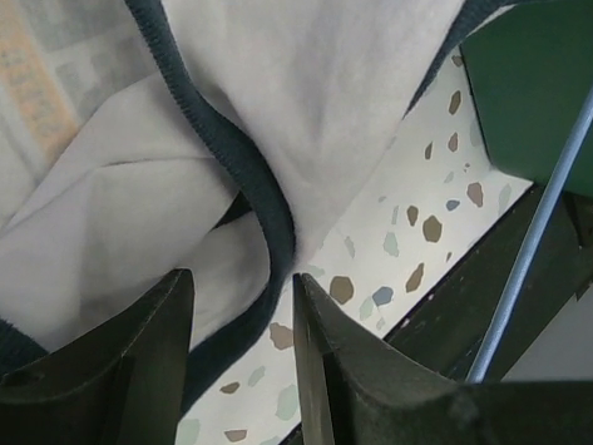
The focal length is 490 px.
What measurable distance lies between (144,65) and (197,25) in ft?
0.086

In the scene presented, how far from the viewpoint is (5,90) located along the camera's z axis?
4.84 inches

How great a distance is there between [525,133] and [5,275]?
0.251m

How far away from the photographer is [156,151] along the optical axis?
0.133m

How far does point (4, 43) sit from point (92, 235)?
55mm

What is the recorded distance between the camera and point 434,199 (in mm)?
289

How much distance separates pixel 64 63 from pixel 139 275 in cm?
6.3

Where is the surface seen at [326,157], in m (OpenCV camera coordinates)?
(0.008, -0.018, 0.133)

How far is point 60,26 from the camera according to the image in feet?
0.423

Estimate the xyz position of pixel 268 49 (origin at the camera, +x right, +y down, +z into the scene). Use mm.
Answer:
(-7, -47, 129)

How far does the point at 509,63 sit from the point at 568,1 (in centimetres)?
4.6

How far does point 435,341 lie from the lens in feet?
1.037

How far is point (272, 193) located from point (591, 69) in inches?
6.28

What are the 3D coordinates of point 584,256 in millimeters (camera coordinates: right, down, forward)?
(224, 26, 392)

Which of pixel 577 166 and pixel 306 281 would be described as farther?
pixel 577 166

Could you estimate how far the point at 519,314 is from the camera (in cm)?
35.9

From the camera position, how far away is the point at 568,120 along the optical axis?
0.778ft

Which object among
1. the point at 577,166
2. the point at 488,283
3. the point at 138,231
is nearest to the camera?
the point at 138,231

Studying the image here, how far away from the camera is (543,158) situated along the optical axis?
0.872 ft

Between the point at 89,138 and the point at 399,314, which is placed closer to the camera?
the point at 89,138

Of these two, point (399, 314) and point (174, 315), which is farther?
point (399, 314)

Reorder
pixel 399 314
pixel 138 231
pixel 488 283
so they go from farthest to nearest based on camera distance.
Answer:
pixel 488 283, pixel 399 314, pixel 138 231

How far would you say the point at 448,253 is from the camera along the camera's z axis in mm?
308
